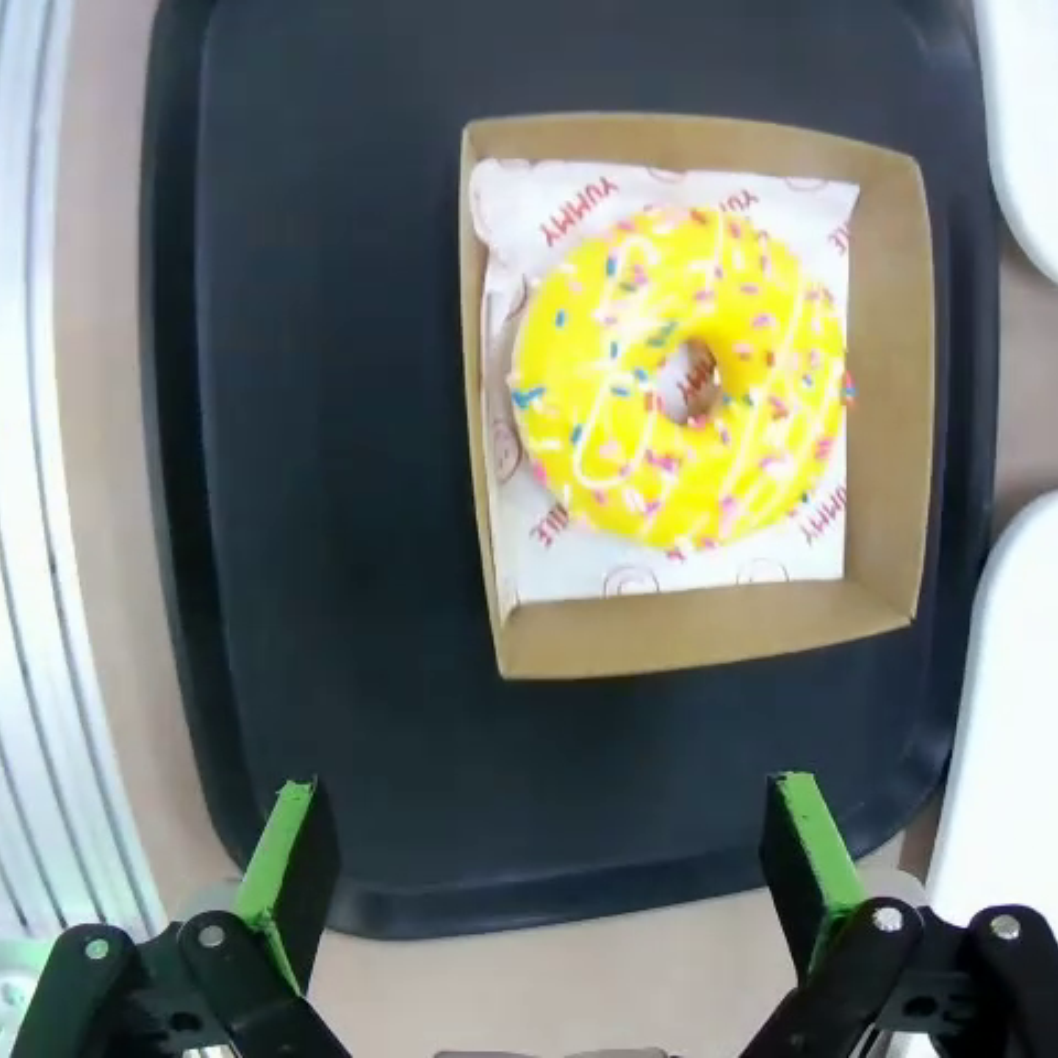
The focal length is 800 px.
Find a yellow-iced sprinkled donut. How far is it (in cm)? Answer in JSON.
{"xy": [675, 276], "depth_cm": 19.2}
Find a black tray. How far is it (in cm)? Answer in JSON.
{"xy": [499, 805], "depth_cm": 25.5}
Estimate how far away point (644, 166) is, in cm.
20.9
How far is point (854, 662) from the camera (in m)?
0.274
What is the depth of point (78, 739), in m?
0.330
